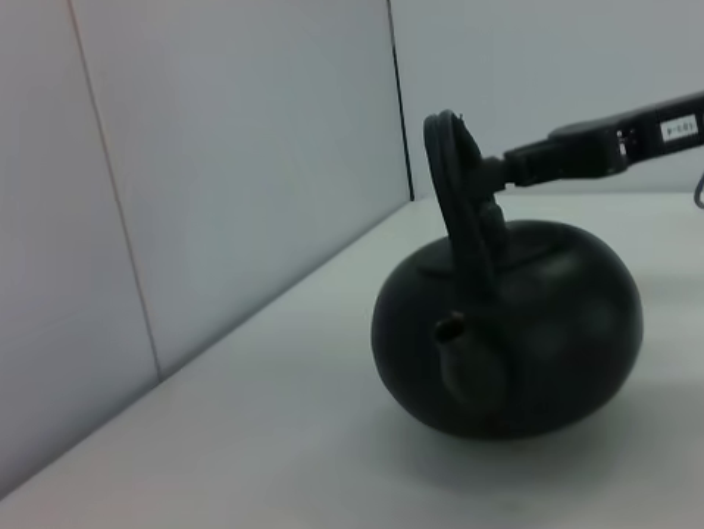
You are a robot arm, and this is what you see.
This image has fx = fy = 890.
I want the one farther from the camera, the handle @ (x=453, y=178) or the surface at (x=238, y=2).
the surface at (x=238, y=2)
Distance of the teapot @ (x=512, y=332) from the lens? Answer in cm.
around 39.9 cm
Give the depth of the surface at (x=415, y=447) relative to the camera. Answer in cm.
around 47.2 cm
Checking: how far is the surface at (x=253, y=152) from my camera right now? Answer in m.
around 0.693 m
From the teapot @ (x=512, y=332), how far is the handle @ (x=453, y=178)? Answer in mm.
around 74 mm
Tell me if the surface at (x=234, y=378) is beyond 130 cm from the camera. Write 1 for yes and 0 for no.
0
